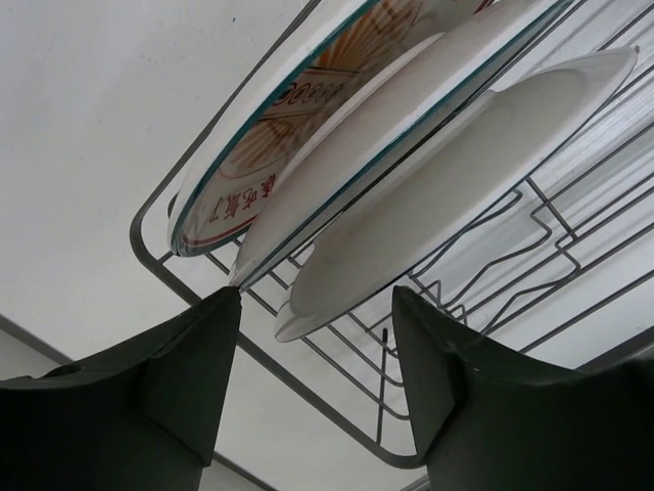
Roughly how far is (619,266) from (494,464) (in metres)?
0.328

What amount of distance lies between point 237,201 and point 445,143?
127 millimetres

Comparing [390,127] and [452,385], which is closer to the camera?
[452,385]

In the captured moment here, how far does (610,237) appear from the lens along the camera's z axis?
31.1 centimetres

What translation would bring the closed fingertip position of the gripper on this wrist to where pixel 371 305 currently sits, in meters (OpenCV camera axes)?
(0.043, 0.032, 0.205)

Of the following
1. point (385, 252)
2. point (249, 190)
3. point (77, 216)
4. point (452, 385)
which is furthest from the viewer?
point (77, 216)

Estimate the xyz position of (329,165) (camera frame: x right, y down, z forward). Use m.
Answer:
(0.000, -0.025, 0.117)

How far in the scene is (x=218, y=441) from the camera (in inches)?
17.67

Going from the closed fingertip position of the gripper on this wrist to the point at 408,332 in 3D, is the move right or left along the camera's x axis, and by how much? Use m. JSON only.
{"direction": "right", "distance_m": 0.030}

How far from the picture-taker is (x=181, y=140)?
0.307 m

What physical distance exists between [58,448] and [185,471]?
4.9 centimetres

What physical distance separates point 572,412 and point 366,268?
8.3cm

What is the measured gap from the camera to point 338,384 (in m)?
0.397

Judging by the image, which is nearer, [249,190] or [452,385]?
[452,385]

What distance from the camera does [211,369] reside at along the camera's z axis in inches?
4.64

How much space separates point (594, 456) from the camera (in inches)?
1.72

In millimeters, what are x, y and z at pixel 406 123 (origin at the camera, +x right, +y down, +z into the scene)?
(19, -32, 100)

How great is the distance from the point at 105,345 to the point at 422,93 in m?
0.415

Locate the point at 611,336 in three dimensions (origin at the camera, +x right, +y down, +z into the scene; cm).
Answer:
(24.9, 7.5, 34.9)

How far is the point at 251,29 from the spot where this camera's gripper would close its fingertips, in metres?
0.212

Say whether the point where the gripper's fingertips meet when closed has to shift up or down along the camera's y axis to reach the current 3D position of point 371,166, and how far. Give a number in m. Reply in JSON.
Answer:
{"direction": "up", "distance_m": 0.038}

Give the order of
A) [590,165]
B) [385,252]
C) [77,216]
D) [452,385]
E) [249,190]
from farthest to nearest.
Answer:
[77,216] > [590,165] > [249,190] > [385,252] > [452,385]

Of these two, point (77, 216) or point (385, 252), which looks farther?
point (77, 216)

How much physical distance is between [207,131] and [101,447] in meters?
0.274

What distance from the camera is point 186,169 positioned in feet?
1.027

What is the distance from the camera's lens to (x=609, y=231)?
12.17 inches

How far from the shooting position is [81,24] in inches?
10.93
